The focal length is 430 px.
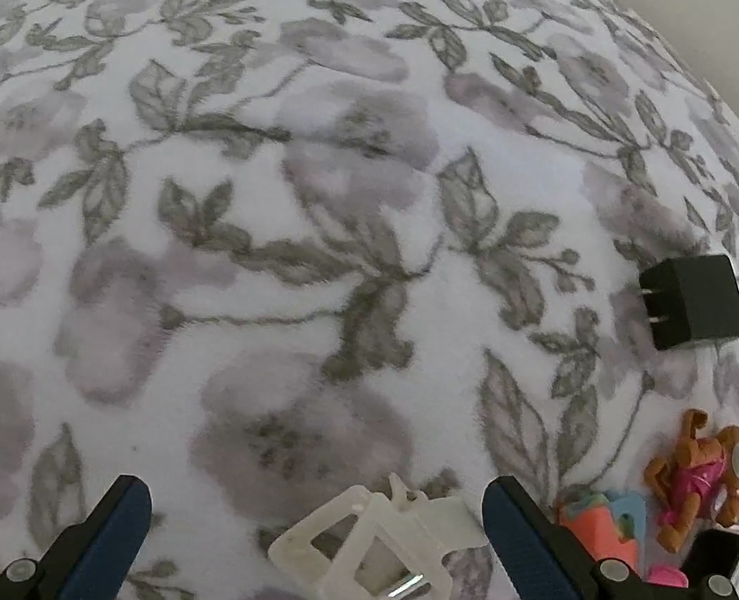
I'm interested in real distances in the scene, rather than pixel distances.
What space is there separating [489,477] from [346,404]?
0.189 ft

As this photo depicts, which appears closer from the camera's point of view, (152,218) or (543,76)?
(152,218)

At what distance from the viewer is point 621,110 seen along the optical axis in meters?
0.222

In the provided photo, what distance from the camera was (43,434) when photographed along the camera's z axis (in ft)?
0.383

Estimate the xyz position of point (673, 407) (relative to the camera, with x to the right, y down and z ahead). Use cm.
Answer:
(14.5, 4.3, 16.2)

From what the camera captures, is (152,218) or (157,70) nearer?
(152,218)

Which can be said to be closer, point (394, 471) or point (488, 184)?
point (394, 471)

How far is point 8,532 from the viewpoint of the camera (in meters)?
0.101

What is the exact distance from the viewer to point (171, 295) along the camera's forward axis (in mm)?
141

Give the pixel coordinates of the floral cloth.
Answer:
(245, 195)

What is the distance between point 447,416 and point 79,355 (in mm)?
133

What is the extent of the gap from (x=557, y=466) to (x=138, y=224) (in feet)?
0.606

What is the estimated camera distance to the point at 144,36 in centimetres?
18.5

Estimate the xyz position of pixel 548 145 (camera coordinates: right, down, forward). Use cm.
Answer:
(8.1, -7.1, 17.4)

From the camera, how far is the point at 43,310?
13.1cm

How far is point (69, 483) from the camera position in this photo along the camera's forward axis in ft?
0.372

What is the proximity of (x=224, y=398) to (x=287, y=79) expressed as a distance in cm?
14.3

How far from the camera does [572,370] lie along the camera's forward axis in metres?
0.158
